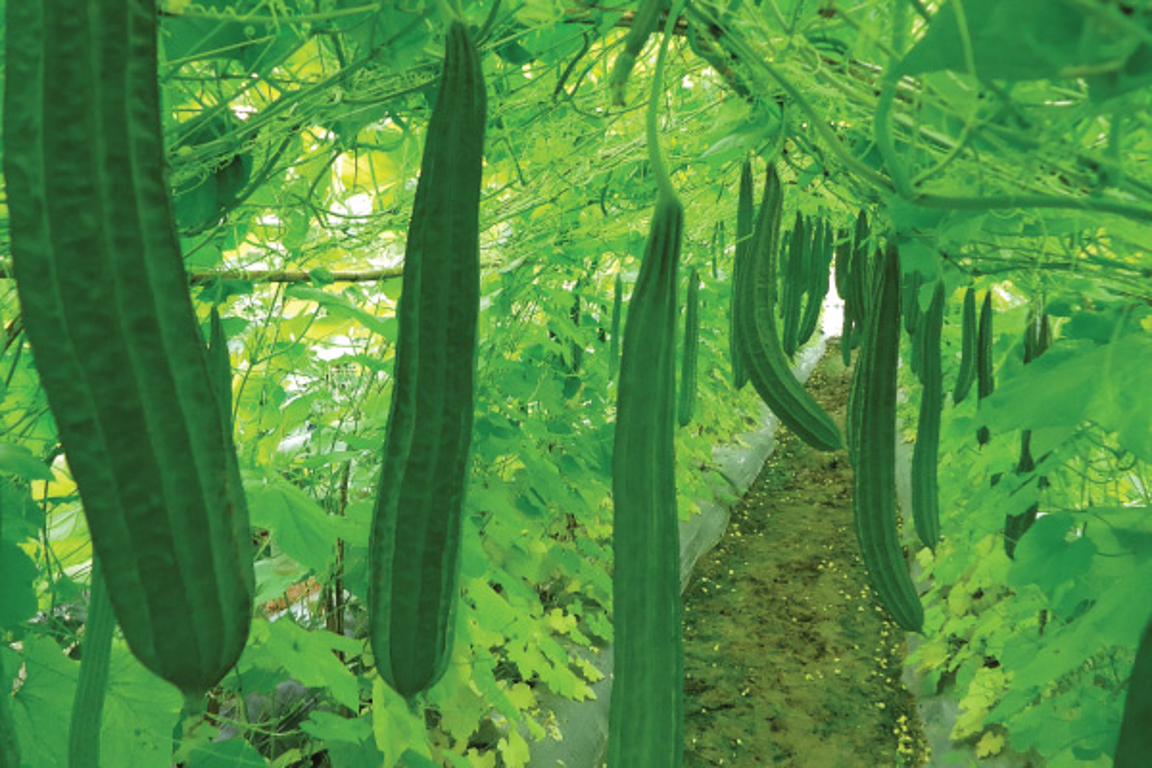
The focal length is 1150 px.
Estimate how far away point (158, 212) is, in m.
0.537
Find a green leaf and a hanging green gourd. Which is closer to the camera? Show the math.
Green leaf: pixel (304, 657), depth ≈ 111.9 cm
Hanging green gourd: pixel (432, 390), depth ≈ 62.6 cm
Comparison: 62.6 < 111.9
Answer: hanging green gourd
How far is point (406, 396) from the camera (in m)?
0.636
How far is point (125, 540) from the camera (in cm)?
52.9
